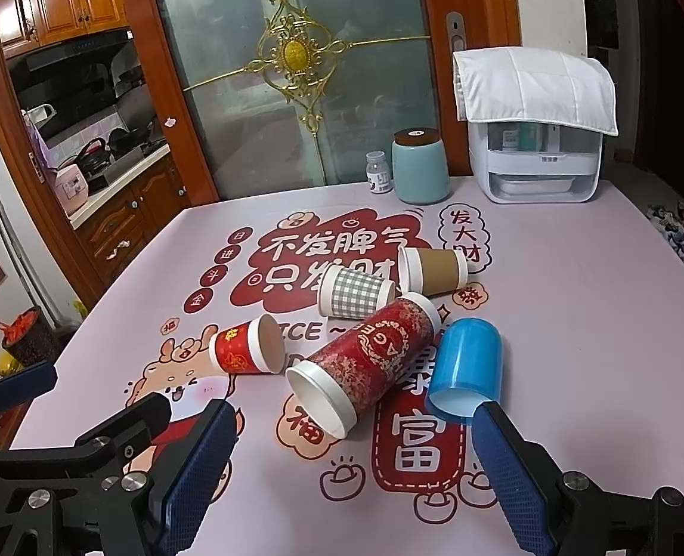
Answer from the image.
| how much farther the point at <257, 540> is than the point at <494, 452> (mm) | 179 |
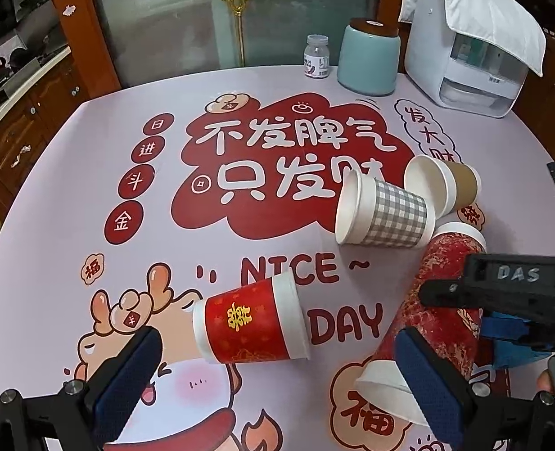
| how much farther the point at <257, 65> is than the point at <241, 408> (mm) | 394 |
